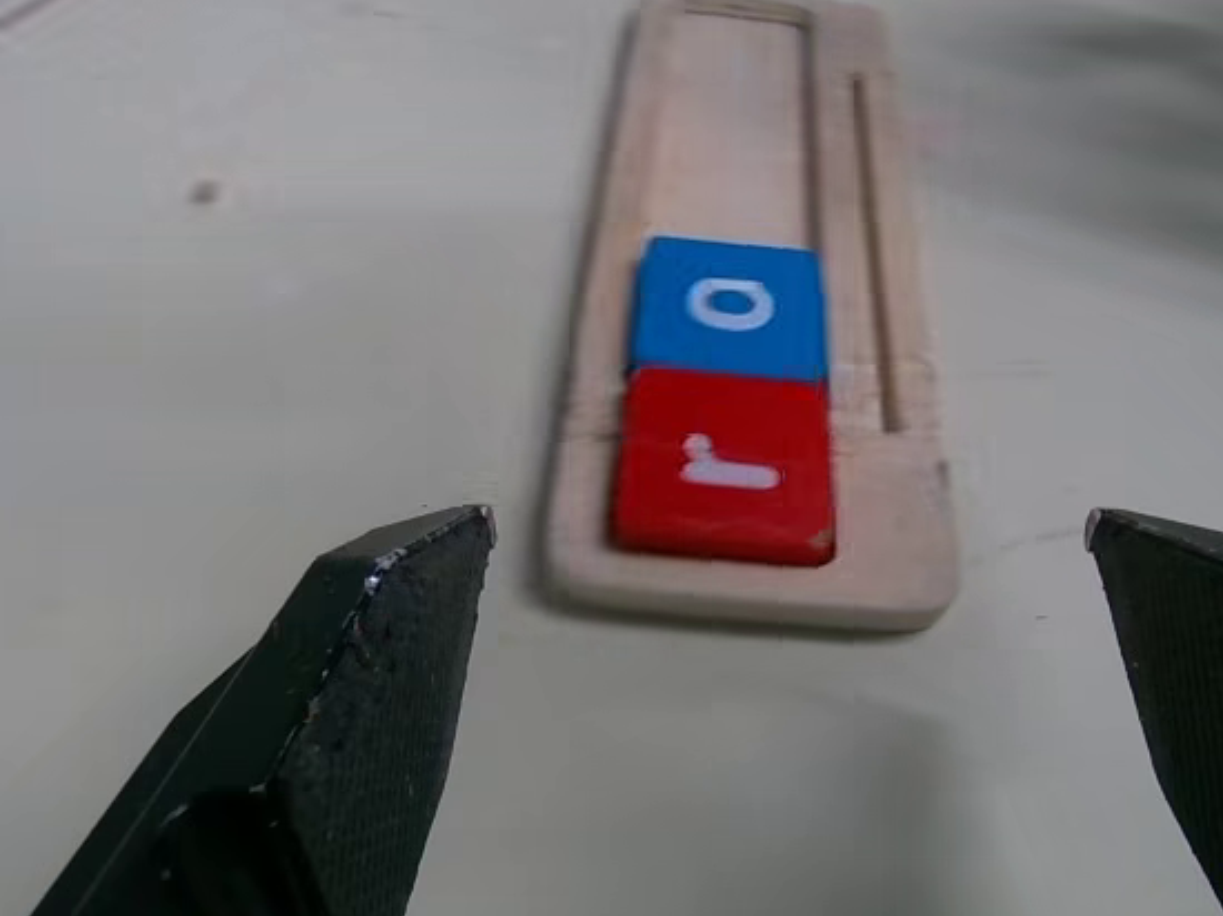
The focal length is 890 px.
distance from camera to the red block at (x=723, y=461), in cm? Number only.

13.6

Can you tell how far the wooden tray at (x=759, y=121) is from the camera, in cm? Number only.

22.2

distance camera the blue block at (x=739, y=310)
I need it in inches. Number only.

6.2

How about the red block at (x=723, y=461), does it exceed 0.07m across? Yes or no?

no

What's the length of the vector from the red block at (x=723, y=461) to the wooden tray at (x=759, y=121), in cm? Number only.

12.3

